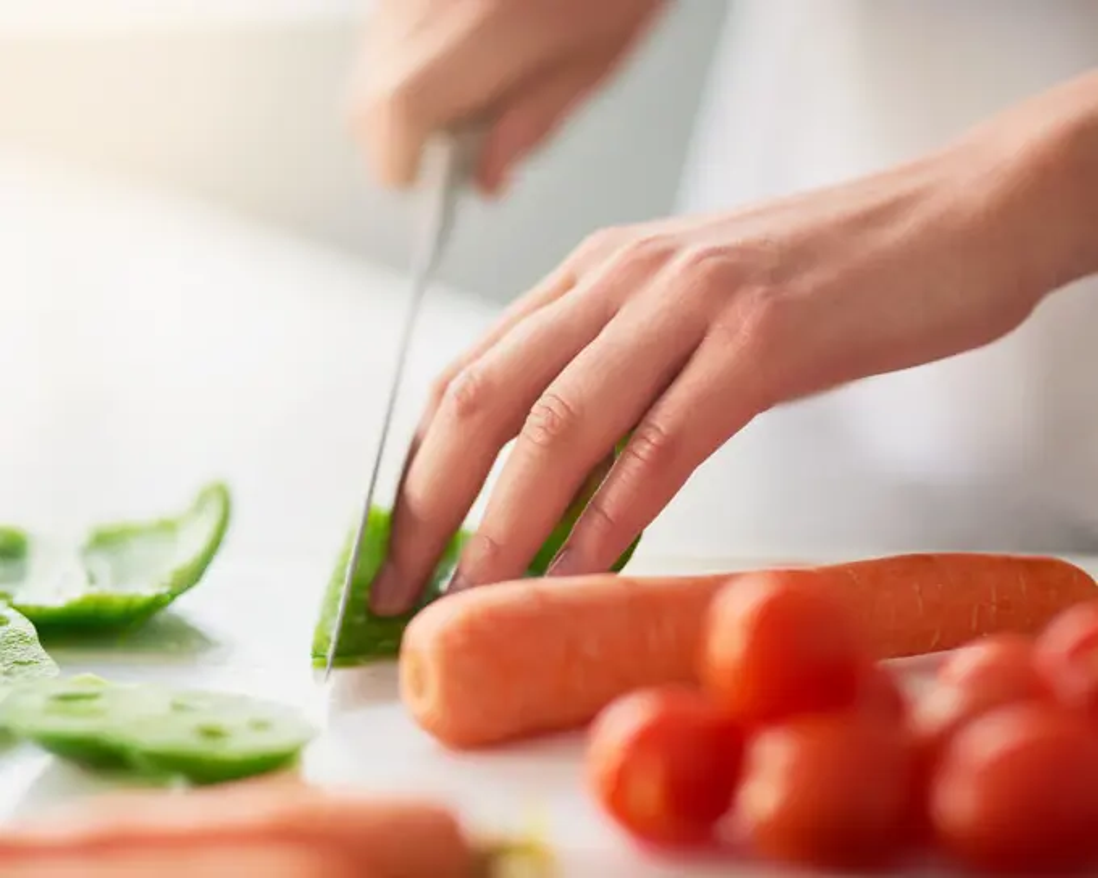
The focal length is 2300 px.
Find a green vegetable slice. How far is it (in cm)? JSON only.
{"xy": [389, 628], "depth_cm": 53.1}
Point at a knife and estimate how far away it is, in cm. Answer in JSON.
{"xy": [427, 259], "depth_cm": 55.9}
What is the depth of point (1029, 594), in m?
0.53
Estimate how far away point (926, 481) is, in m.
0.73
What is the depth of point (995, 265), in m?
0.55
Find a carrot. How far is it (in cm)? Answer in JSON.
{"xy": [662, 627], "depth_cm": 48.8}
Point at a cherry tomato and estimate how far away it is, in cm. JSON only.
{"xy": [829, 791], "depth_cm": 39.0}
